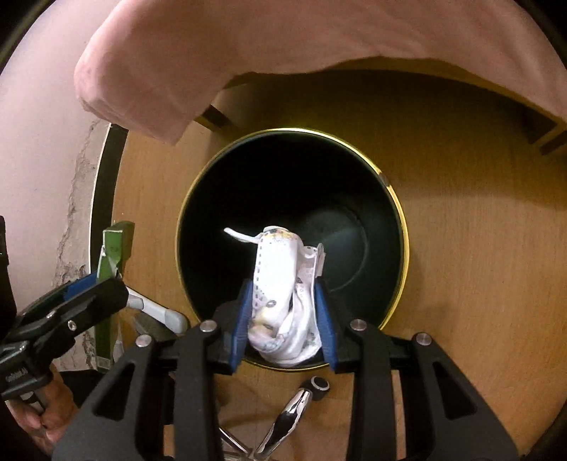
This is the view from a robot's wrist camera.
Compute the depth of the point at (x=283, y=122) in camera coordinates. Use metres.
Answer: Depth: 0.459 m.
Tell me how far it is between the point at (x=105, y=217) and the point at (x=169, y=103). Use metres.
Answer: ~0.831 m
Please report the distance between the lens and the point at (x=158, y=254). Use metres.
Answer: The camera is 0.609 m from the point at (x=158, y=254).
